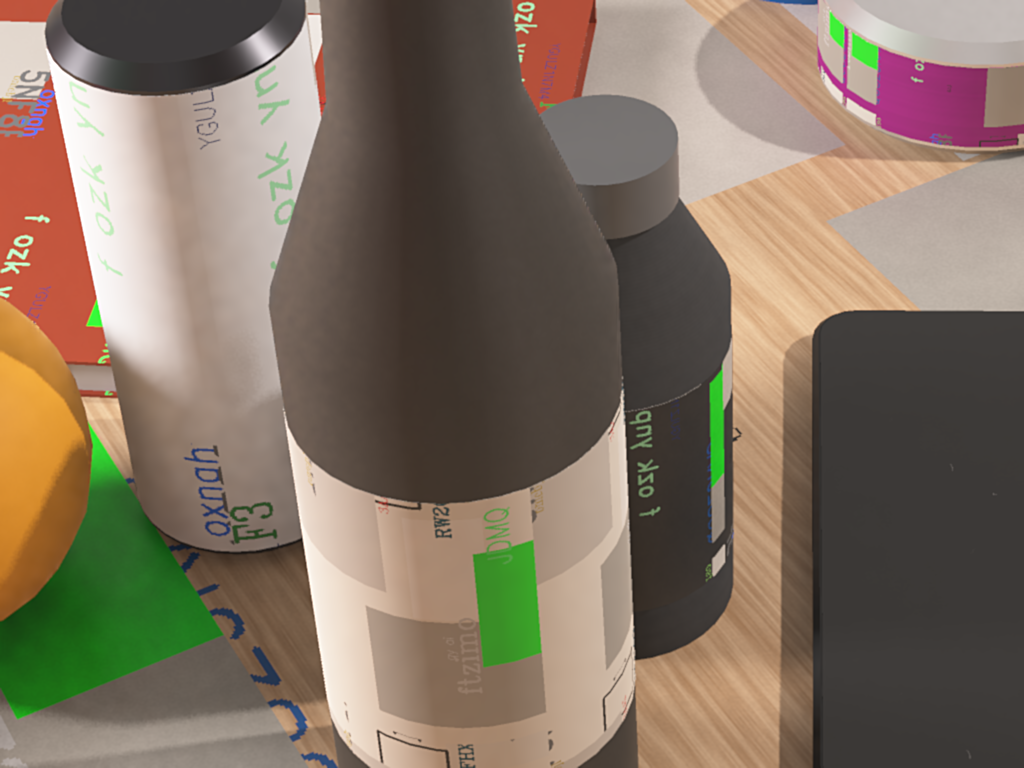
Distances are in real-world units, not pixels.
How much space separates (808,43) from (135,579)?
26.3 centimetres

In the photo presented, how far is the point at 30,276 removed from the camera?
68.0 cm

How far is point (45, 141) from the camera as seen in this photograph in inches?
28.50

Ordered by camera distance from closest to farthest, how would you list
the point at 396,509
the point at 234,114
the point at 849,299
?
1. the point at 396,509
2. the point at 234,114
3. the point at 849,299

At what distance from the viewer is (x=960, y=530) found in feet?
1.955

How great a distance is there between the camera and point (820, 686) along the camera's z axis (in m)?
0.564

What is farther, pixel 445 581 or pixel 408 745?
pixel 408 745

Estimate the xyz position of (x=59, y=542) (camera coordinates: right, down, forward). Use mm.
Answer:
(-97, 34, 579)

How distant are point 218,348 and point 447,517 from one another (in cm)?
12.7

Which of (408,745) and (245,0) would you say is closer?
(408,745)

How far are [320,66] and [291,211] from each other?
0.630 ft

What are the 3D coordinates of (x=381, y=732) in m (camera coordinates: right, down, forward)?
(-0.024, 0.065, 0.501)

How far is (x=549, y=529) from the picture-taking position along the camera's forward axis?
466mm

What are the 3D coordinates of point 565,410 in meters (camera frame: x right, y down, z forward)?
(0.009, 0.004, 0.453)

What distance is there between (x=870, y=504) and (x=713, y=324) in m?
0.087

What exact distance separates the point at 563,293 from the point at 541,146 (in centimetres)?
2.4

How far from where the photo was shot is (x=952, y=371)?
2.087 ft

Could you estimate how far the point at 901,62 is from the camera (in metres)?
0.699

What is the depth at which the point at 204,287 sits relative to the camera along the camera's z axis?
559mm

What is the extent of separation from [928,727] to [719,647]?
2.08 inches

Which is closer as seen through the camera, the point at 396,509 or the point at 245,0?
the point at 396,509

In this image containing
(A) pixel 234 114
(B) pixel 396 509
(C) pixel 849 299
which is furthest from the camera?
(C) pixel 849 299

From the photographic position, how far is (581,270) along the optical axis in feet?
1.469
